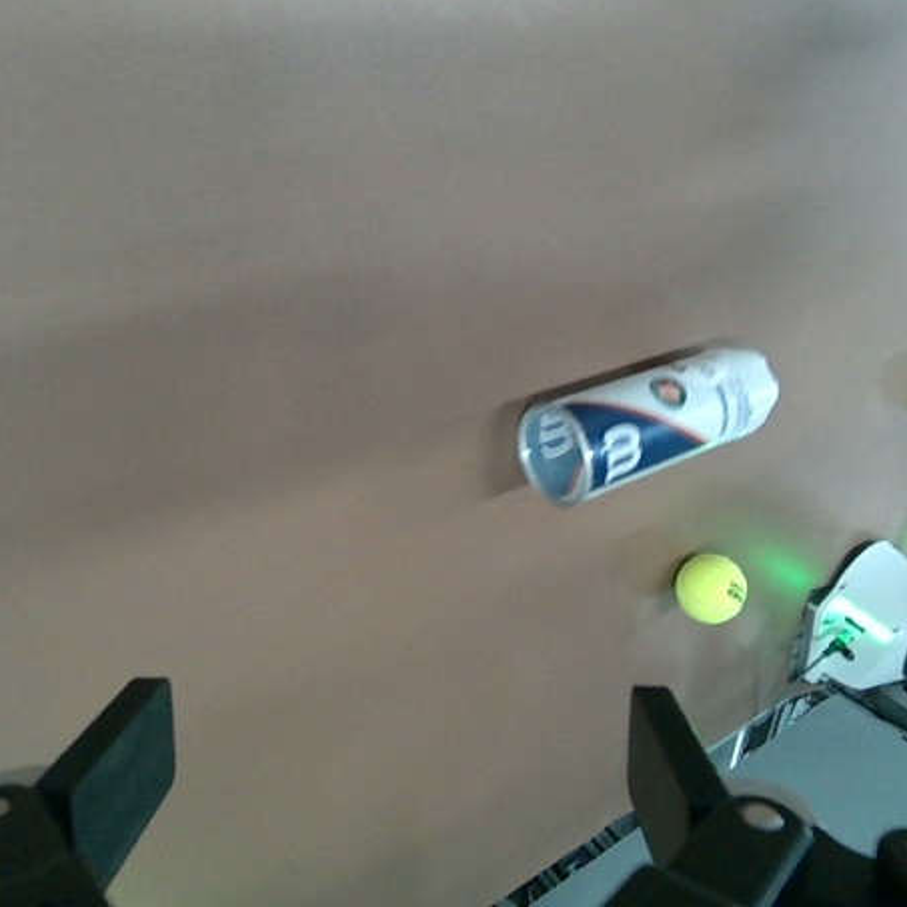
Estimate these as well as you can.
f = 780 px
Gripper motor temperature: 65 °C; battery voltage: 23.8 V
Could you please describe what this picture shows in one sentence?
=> A cylindrical tennis ball can lies on its side on a plain brownish surface near a yellow-green ball, with dark gripper fingers at the bottom and a white device with a green light at the right.
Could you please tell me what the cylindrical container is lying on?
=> A plain brownish surface.
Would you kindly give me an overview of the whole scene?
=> The view looks down on a mostly empty brownish surface, with a white and blue cylindrical container on its side and a yellow-green ball nearby. At the lower right there is a white device with a glowing green light and a cable, next to a flat grey area. Two black gripper fingers reach in from the bottom of the view.
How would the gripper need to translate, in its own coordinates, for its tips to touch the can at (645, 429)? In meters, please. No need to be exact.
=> right by 0.15 m / up by 0.03 m / forward by 0.40 m
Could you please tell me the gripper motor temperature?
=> The gripper motor temperature is 65 °C.
